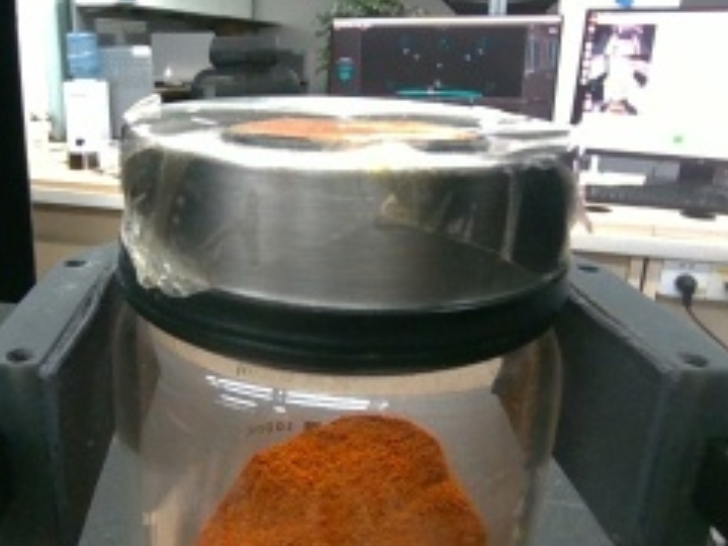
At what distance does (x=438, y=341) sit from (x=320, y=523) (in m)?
0.023

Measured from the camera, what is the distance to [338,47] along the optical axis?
1.956 m

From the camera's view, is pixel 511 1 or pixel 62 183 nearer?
pixel 62 183

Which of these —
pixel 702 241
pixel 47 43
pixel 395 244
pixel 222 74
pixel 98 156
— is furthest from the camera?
pixel 47 43

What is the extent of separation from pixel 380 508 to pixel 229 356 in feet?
0.075

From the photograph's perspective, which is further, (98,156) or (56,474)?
(98,156)

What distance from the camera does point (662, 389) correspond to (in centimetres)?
7.6

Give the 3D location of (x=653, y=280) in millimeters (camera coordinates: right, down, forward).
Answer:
(566, 13, 1415)

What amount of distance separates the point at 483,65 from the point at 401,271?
6.473 ft

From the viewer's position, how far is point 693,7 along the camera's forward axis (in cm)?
173.5

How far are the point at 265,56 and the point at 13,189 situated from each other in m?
1.707

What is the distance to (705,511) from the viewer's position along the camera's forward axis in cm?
7.9

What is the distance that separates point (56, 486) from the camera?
0.071 m

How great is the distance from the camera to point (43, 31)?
12.514 ft

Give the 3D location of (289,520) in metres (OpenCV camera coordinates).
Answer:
(-0.008, 0.027, 0.072)

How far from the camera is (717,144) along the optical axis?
69.54 inches

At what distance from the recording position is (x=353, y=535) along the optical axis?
72 millimetres
